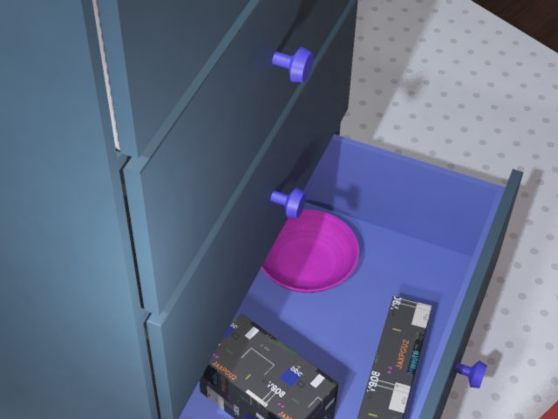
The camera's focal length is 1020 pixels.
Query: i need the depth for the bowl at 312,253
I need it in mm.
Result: Close to 1183 millimetres.
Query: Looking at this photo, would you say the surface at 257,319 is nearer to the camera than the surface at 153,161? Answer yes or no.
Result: No
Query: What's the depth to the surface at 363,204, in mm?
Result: I'd estimate 1199 millimetres.
